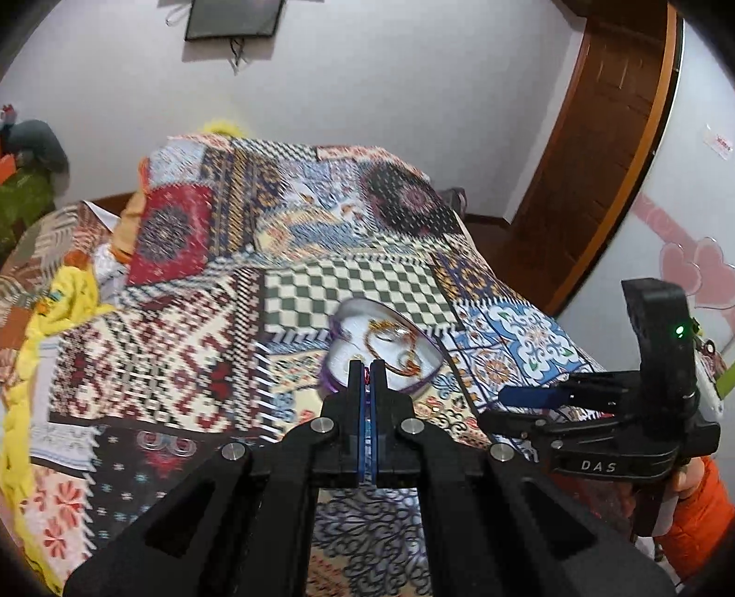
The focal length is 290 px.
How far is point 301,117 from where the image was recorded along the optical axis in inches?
44.56

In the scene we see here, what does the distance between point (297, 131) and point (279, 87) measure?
0.819 feet

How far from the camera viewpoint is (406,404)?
0.307ft

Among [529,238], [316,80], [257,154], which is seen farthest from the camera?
[529,238]

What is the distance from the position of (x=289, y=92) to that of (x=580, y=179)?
1778 millimetres

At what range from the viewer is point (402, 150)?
1.44 metres

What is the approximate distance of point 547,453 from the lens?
11.6 centimetres

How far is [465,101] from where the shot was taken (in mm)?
1285

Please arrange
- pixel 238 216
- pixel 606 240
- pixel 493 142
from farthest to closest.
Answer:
pixel 493 142
pixel 606 240
pixel 238 216

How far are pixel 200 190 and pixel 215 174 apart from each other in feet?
0.16

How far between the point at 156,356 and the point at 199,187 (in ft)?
1.29

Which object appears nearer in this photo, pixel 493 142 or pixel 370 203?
pixel 370 203

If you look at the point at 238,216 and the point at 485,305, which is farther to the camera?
the point at 238,216

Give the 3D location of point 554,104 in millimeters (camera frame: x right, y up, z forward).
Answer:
(1334, 1387, 1361)

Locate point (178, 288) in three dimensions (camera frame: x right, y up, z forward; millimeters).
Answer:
(-294, 15, 375)

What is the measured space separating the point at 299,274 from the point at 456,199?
146.8 cm

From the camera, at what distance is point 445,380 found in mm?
246

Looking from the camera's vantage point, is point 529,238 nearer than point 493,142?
No

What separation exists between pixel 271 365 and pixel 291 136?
1.31 metres

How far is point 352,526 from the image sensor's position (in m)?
0.13

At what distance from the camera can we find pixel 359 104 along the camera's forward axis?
3.828 feet

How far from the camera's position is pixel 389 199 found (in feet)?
2.17

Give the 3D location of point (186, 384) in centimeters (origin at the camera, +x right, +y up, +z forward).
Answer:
(-14.3, -6.8, 18.6)
